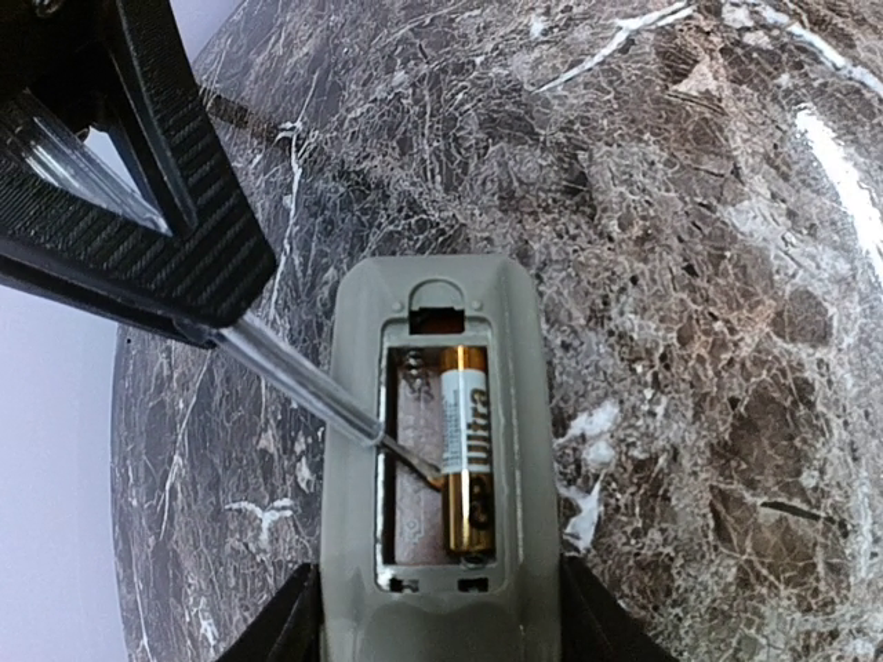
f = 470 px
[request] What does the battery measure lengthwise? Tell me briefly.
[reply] About 0.042m, I think.
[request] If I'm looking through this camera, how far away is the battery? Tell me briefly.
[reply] Its depth is about 0.087m.
